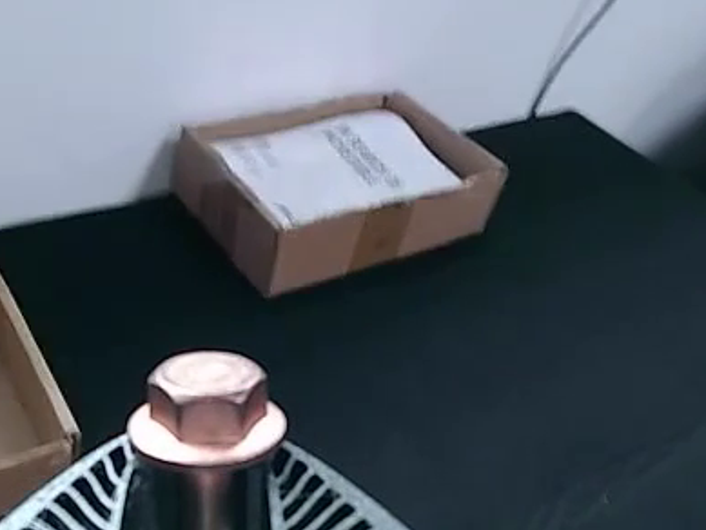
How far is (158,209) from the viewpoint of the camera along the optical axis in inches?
25.94

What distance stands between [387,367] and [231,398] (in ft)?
1.38

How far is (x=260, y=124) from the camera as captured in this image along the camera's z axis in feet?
2.25

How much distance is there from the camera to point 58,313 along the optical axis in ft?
1.72

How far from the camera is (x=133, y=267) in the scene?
0.58 metres

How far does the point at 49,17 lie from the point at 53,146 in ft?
0.30

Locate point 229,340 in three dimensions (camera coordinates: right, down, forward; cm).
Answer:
(-8.0, 4.9, 52.6)

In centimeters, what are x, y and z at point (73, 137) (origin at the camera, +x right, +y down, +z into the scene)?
(-20.6, -9.4, 59.6)

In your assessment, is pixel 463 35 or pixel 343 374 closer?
pixel 343 374

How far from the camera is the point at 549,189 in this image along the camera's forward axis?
31.10 inches

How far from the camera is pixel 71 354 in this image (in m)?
0.49

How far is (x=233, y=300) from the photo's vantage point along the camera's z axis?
0.57m

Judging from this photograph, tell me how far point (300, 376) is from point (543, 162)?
436 mm

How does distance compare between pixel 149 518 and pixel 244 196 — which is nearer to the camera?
pixel 149 518

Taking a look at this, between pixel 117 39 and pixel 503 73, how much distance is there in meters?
0.41

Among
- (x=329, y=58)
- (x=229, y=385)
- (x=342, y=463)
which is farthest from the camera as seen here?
(x=329, y=58)

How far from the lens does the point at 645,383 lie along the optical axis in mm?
550

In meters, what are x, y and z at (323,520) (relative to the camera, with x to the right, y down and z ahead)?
(-0.004, 0.032, 0.102)

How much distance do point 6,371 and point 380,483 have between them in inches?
8.87

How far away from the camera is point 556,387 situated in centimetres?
53.5

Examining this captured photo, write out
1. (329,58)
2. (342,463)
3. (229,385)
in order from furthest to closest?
(329,58) > (342,463) > (229,385)

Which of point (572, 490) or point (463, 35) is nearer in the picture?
point (572, 490)

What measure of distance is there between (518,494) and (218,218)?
30.2 centimetres
